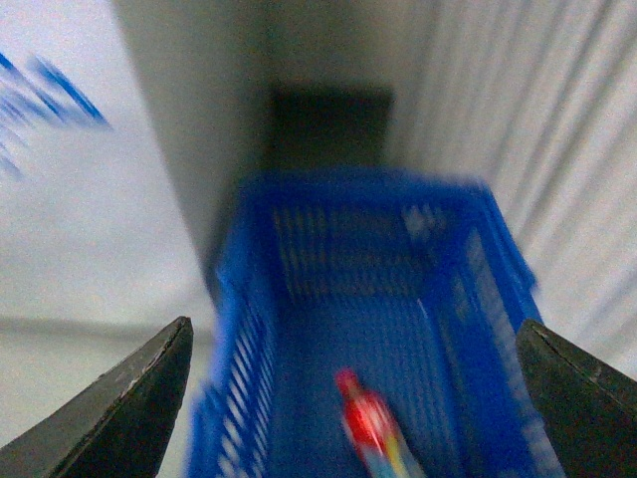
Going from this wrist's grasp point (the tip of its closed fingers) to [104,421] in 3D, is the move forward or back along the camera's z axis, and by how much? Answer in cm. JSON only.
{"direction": "back", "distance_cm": 3.4}

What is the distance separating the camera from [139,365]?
7.8 cm

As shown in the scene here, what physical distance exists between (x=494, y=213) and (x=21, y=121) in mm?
467

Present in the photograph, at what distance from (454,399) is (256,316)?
0.309m

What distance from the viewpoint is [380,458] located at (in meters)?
0.478

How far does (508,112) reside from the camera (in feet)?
1.584

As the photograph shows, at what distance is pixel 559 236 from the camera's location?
44.6 cm

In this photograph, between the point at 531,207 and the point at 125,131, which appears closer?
the point at 125,131

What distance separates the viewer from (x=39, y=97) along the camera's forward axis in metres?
0.320

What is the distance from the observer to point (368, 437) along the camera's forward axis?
0.497 metres

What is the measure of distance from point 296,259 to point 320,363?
16.1cm

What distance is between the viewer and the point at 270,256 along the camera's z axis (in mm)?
572

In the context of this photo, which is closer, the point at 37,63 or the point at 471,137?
the point at 37,63

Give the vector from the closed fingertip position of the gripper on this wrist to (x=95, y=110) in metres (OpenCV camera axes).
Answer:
(-0.192, -0.133, 0.224)

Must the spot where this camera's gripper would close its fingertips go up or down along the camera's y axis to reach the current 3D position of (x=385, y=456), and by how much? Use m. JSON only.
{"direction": "down", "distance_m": 0.236}

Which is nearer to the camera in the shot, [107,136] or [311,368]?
[107,136]

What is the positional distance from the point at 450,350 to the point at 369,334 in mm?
123

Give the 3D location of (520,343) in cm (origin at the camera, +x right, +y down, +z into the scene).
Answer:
(5.1, 2.5, 9.9)

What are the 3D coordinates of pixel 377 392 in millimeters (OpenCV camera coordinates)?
(84, 213, 564)

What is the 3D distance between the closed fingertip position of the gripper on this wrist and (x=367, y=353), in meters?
0.533

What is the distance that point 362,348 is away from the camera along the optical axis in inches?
24.19

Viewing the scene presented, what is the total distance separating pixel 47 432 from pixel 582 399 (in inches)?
3.82

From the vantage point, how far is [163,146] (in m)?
0.357

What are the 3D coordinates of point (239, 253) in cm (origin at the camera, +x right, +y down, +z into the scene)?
(-8.7, 1.1, 43.4)

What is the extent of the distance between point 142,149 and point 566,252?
460 millimetres
